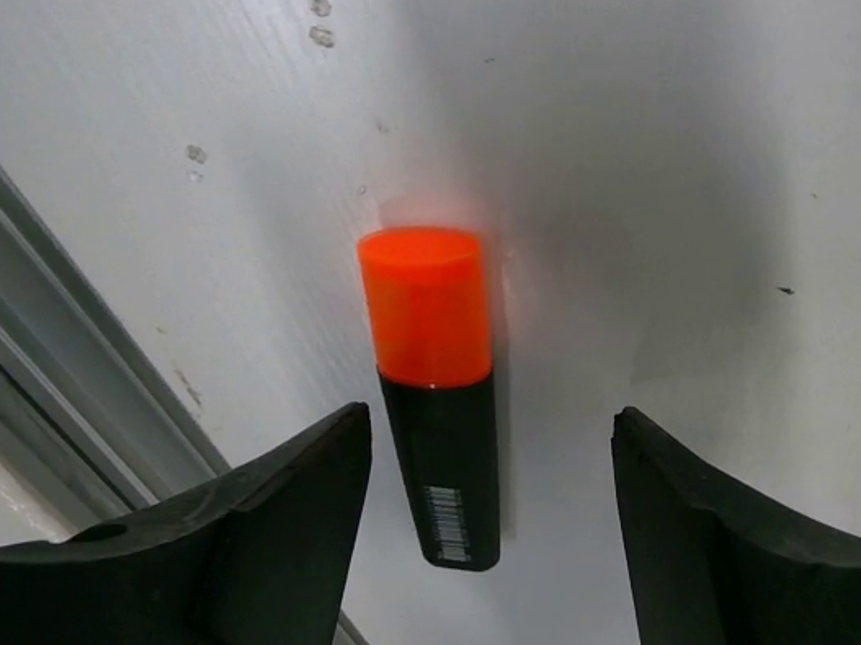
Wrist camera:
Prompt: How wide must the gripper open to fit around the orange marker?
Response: About 2.5 cm across.

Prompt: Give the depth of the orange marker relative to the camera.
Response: Looks like 12.9 cm.

